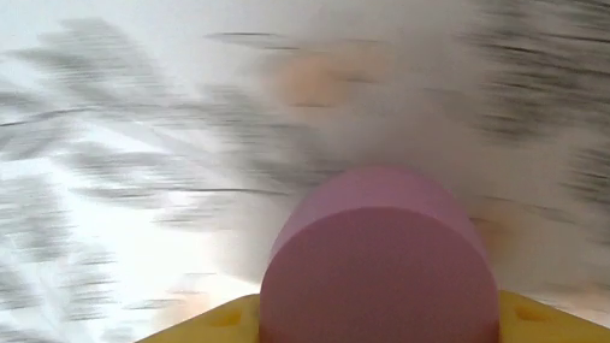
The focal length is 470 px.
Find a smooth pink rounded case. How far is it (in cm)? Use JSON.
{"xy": [380, 306], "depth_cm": 7.4}
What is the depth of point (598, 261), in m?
0.10
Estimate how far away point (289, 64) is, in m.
0.09
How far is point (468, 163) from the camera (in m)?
0.10
